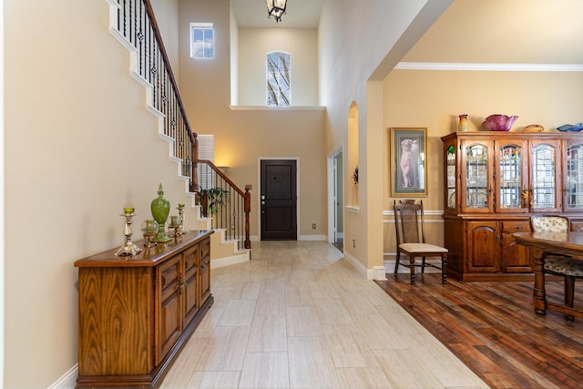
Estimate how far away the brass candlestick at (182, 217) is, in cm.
276.6
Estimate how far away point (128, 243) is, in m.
1.800
